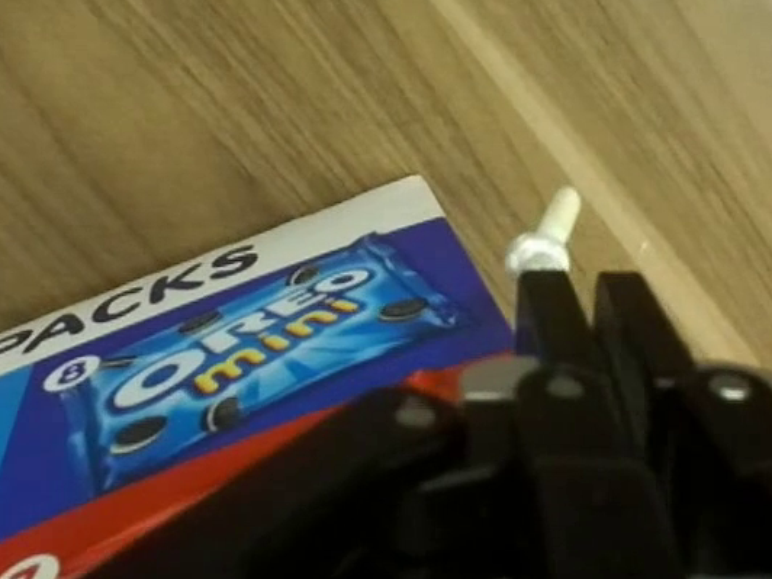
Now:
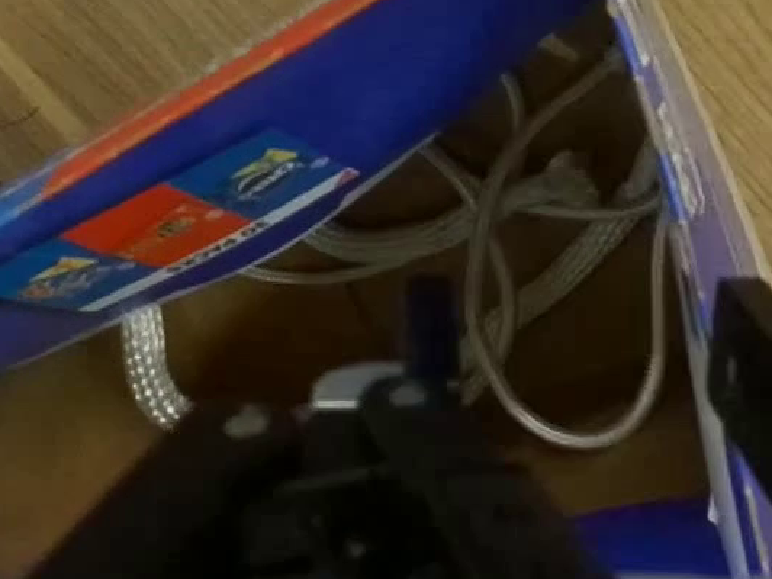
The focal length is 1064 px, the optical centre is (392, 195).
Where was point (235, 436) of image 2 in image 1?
on the gripper
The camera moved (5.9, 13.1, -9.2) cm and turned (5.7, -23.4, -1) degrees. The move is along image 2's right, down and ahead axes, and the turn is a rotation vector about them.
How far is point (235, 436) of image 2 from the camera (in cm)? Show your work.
Same point in image 1: it moves with the camera, so can't triangulate
Estimated depth ~ 11.5 cm
